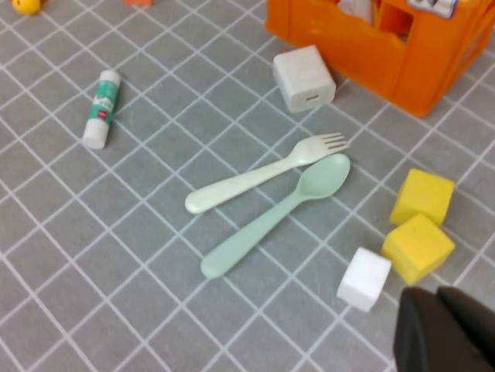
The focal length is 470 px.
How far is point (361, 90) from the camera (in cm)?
46.8
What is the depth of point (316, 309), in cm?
37.1
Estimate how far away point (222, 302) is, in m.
0.377
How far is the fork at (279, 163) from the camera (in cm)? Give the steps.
Physical span ≈ 16.2 cm
Endpoints: (185, 206), (342, 136)
Span in the image = √((342 − 185)² + (206 − 136)²) = 172 px
Depth = focal length × physical span / span in the image = 470 × 16.2 / 172 = 44.3 cm
